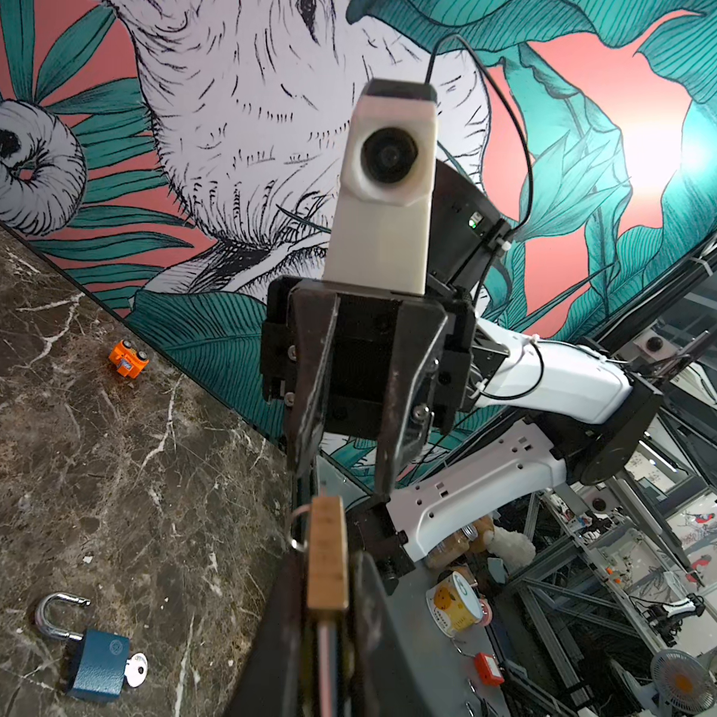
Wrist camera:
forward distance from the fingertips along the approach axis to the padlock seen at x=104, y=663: 4.1 inches
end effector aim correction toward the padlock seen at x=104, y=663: 6.2 inches left, then 9.2 inches down
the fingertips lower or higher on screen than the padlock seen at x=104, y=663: higher
